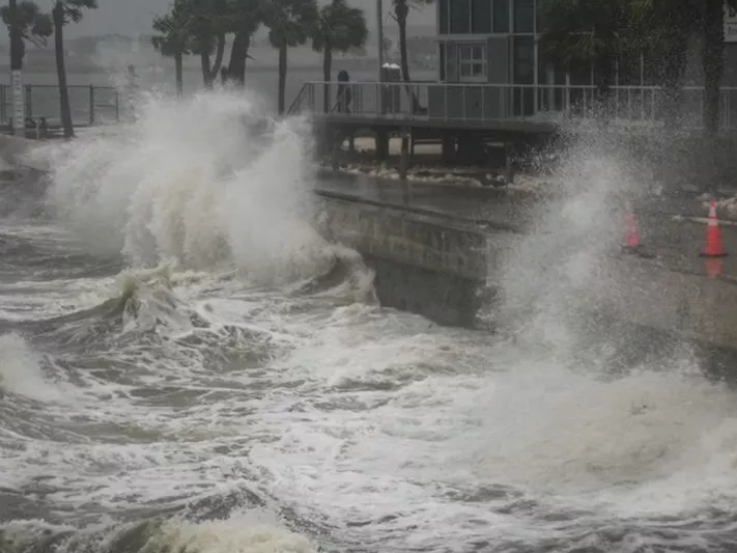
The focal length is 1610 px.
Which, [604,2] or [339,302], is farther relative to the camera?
[604,2]

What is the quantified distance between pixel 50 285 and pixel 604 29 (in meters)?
10.5

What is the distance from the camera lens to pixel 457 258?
21030mm

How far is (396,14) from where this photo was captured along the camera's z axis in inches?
1974

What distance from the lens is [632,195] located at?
23891 mm

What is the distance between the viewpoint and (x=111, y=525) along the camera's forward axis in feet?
37.3

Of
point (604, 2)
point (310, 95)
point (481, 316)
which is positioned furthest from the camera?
point (310, 95)

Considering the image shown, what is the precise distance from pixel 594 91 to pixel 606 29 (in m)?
1.55

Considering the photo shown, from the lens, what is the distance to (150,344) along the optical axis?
19.5 m

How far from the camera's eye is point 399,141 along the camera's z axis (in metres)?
37.4

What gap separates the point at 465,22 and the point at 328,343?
55.1 feet

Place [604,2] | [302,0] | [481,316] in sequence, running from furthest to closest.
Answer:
1. [302,0]
2. [604,2]
3. [481,316]

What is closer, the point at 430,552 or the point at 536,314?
the point at 430,552

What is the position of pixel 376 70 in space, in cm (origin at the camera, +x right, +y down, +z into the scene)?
(22, -542, 4231)

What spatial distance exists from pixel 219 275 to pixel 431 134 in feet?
30.4

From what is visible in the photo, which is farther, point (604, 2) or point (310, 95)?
point (310, 95)

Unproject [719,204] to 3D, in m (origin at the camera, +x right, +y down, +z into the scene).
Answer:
(5.11, -1.04, 23.24)

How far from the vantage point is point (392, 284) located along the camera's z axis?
23.3 meters

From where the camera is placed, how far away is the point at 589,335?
17.6 metres

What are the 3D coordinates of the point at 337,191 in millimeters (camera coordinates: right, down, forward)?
(-549, -1505, 28586)

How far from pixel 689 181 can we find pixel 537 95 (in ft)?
23.8

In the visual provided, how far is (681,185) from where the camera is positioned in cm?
2505

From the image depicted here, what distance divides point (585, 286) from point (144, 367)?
5.01m
